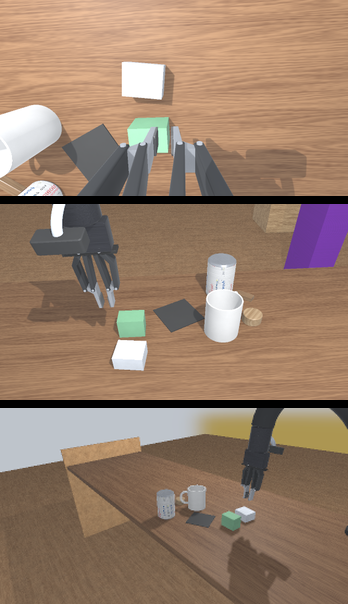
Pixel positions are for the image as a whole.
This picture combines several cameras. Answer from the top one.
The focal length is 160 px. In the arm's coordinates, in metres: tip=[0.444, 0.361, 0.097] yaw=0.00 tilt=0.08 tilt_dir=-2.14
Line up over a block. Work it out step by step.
Block: at (143, 128)
Spot straight below the gripper: (170, 105)
Offset right in the image ≈ -0.040 m
Offset up in the image ≈ -0.023 m
Image right, in the arm's axes = (cos(yaw), sin(yaw)) = (cos(0.00), sin(0.00)) = (1.000, 0.000)
Image up, in the arm's axes = (-sin(yaw), cos(yaw)) = (0.000, 1.000)
Move = offset right * image right + offset up * image up = -0.040 * (1.000, 0.000) + (-0.023) * (0.000, 1.000) = (-0.040, -0.023) m
New position = tip + move = (0.444, 0.361) + (-0.040, -0.023) = (0.404, 0.338) m
Length of the move = sqrt((-0.040)^2 + (-0.023)^2) = 0.046 m
Already lined up (within 0.02 m)? 0.046 >= 0.02, so no
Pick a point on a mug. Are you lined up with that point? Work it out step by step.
Mug: at (26, 135)
Spot straight below the gripper: (170, 105)
Offset right in the image ≈ -0.207 m
Offset up in the image ≈ -0.025 m
Image right, in the arm's axes = (cos(yaw), sin(yaw)) = (cos(0.00), sin(0.00)) = (1.000, 0.000)
Image up, in the arm's axes = (-sin(yaw), cos(yaw)) = (0.000, 1.000)
Move = offset right * image right + offset up * image up = -0.207 * (1.000, 0.000) + (-0.025) * (0.000, 1.000) = (-0.207, -0.025) m
New position = tip + move = (0.444, 0.361) + (-0.207, -0.025) = (0.237, 0.336) m
Length of the move = sqrt((-0.207)^2 + (-0.025)^2) = 0.209 m
Lined up (within 0.02 m)? 0.209 >= 0.02, so no
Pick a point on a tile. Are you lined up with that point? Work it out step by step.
Tile: at (91, 150)
Spot straight below the gripper: (170, 105)
Offset right in the image ≈ -0.153 m
Offset up in the image ≈ -0.088 m
Image right, in the arm's axes = (cos(yaw), sin(yaw)) = (cos(0.00), sin(0.00)) = (1.000, 0.000)
Image up, in the arm's axes = (-sin(yaw), cos(yaw)) = (0.000, 1.000)
Move = offset right * image right + offset up * image up = -0.153 * (1.000, 0.000) + (-0.088) * (0.000, 1.000) = (-0.153, -0.088) m
New position = tip + move = (0.444, 0.361) + (-0.153, -0.088) = (0.291, 0.273) m
Length of the move = sqrt((-0.153)^2 + (-0.088)^2) = 0.177 m
Lined up (within 0.02 m)? 0.177 >= 0.02, so no
